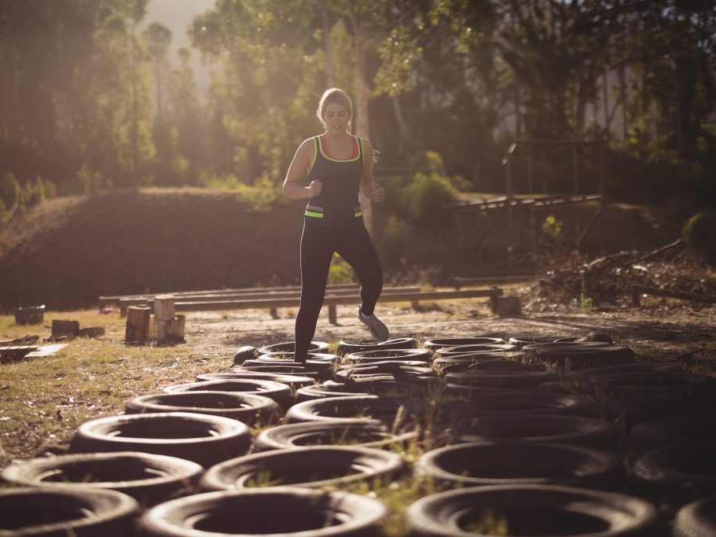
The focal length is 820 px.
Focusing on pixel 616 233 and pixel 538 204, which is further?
pixel 616 233

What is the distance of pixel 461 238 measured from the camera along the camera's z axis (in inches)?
988

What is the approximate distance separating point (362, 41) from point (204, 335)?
498 inches

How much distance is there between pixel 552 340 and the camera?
27.6 feet

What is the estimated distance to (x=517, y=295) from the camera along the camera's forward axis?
1508 centimetres

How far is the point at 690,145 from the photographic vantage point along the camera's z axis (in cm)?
3813

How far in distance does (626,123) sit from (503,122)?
814 centimetres

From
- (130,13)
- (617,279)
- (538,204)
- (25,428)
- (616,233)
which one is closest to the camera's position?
(25,428)

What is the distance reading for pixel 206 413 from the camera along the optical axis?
5103 millimetres

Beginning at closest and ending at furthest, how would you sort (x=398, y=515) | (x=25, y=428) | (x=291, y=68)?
(x=398, y=515) → (x=25, y=428) → (x=291, y=68)

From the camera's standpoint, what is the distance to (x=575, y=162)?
2262 cm

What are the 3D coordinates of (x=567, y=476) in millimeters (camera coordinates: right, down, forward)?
(905, 898, 3561)

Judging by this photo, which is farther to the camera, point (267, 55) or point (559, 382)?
point (267, 55)

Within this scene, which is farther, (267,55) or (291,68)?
(291,68)

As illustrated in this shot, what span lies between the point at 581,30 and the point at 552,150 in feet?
34.3

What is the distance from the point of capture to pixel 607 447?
160 inches

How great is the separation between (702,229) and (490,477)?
61.0 ft

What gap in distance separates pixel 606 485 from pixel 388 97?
152ft

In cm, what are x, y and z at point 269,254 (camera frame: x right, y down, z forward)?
(-279, -44, 2579)

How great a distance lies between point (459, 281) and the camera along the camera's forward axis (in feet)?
63.1

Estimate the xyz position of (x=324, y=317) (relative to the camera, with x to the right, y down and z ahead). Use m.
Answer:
(-0.60, 0.89, 15.03)

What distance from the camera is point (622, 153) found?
121 ft

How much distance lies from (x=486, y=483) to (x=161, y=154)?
52978 mm
